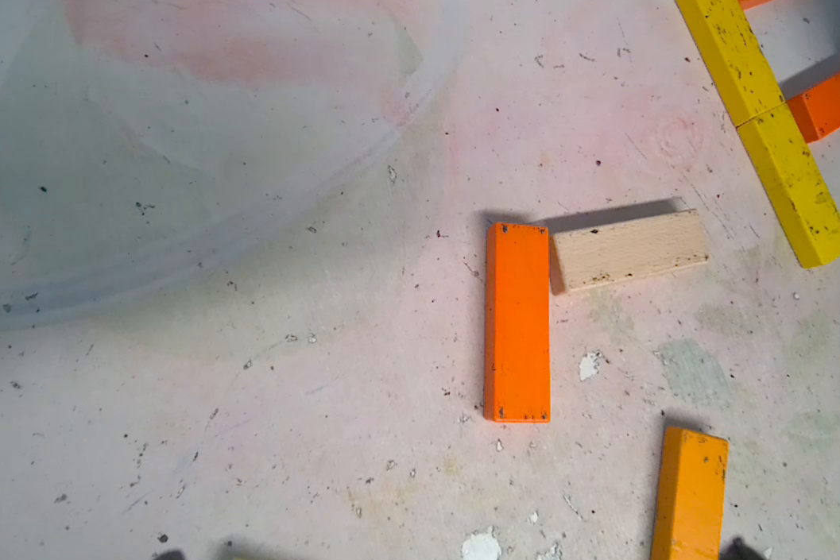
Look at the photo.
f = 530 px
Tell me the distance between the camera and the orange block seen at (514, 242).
Depth: 25.9 cm.
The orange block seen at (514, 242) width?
The orange block seen at (514, 242): about 3.1 cm.
